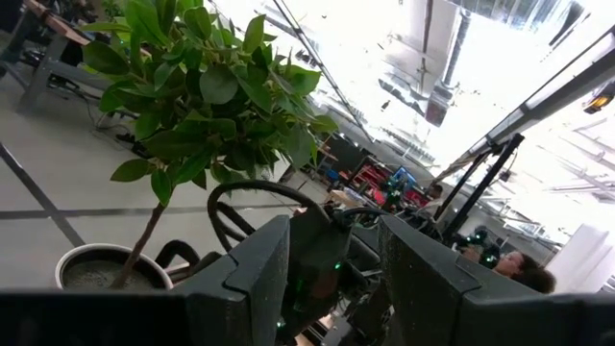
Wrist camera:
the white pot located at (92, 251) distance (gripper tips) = 405 millimeters.
